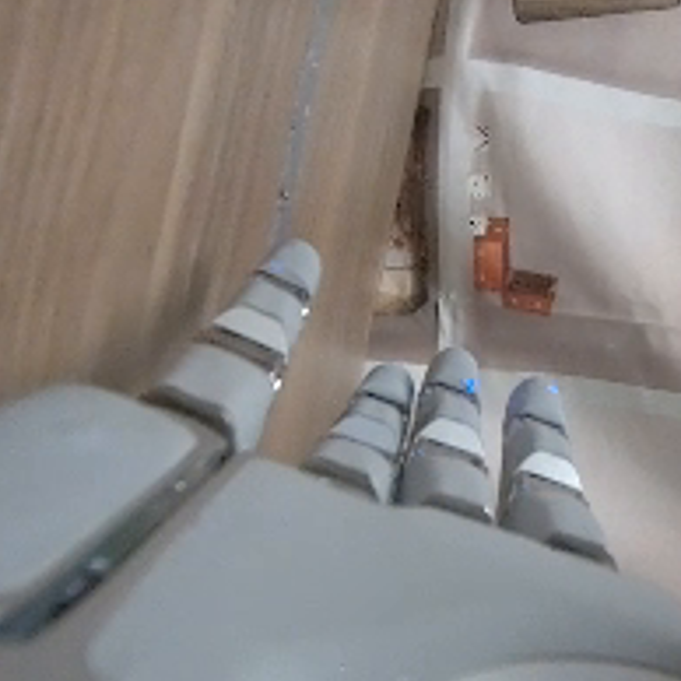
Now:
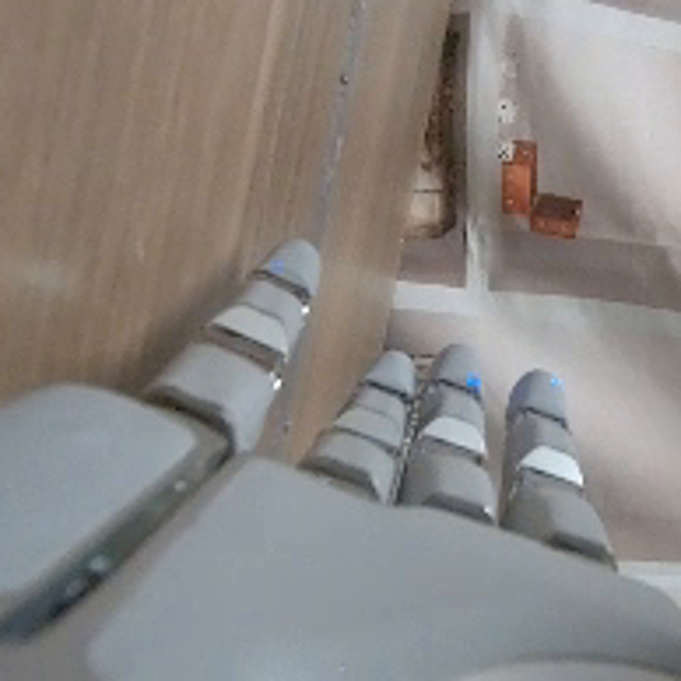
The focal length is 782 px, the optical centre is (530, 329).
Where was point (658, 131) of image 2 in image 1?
[634, 205]
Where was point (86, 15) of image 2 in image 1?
out of view
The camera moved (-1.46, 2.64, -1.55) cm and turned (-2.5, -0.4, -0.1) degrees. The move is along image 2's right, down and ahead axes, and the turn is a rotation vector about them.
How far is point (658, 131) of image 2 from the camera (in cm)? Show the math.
Match in image 1: (634, 205)
Lens distortion: small, but non-square pixels can throw off triangulation
Depth by eye ≈ 54.5 cm
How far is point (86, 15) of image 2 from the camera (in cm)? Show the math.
Match in image 1: out of view, so can't triangulate
Depth by eye ≈ 11.1 cm
